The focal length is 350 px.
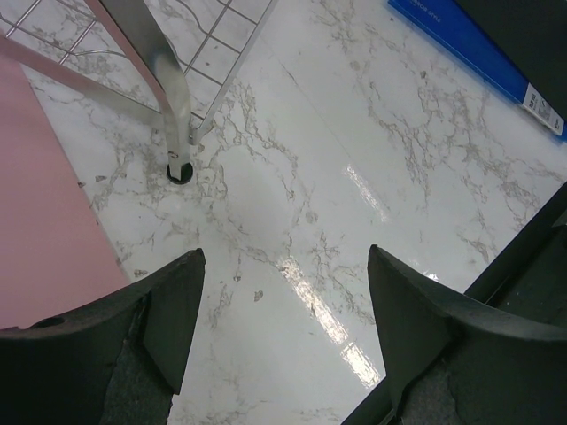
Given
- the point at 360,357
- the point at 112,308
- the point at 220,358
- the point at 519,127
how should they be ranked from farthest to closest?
1. the point at 519,127
2. the point at 360,357
3. the point at 220,358
4. the point at 112,308

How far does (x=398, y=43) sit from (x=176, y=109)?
1.125ft

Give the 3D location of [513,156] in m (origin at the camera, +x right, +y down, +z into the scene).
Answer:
(0.293, -0.075, 0.448)

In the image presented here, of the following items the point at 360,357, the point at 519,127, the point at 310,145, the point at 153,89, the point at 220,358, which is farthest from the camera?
the point at 519,127

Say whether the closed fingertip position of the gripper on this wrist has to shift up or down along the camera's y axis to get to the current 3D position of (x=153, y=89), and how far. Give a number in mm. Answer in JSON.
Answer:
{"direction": "up", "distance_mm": 84}

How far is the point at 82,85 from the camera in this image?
25.1cm

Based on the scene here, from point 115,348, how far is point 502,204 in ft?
1.526

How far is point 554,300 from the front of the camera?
1.349ft

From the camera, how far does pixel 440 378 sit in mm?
79

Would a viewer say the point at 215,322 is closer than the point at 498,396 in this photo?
No

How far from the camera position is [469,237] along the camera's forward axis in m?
0.400

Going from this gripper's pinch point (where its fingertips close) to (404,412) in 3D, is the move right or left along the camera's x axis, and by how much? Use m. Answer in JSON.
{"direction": "right", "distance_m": 0.037}

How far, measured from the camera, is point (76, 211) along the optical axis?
0.287 m

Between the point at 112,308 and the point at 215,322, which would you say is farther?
the point at 215,322

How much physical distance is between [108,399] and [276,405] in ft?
0.874

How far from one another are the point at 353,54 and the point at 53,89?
315mm

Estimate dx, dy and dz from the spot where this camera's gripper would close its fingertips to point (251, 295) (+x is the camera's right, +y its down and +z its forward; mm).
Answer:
(-32, 56, 167)

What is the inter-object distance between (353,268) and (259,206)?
11.4cm

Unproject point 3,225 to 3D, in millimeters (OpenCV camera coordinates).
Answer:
(-224, 9, 269)

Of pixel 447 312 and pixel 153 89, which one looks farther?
pixel 153 89

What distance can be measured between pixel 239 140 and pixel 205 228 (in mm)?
95

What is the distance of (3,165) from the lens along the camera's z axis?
0.279 meters

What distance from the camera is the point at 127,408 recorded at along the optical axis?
0.079m

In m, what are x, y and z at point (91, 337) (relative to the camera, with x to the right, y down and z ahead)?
(-0.037, 0.023, 0.065)

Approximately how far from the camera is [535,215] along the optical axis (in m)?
0.439

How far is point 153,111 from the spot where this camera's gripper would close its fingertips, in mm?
167

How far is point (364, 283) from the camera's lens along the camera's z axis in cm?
35.1
